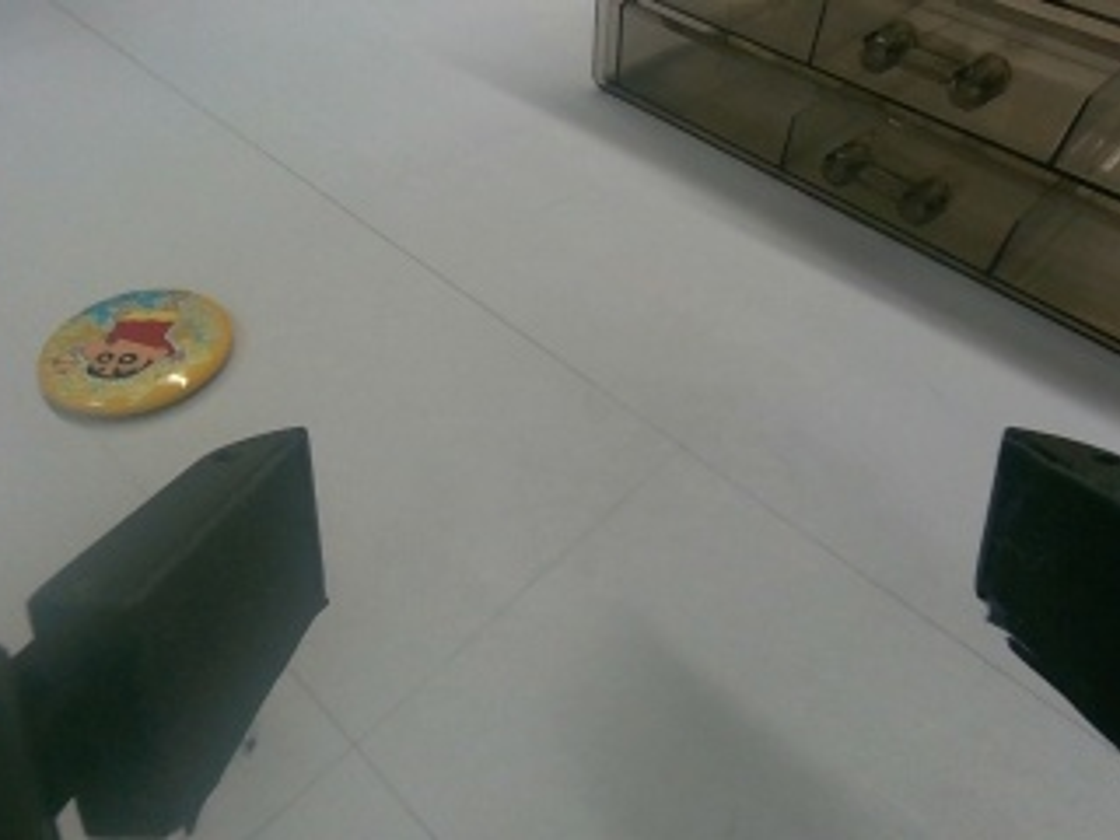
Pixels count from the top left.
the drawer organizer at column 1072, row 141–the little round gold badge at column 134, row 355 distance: 230 millimeters.
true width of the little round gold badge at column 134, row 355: 43 millimeters.
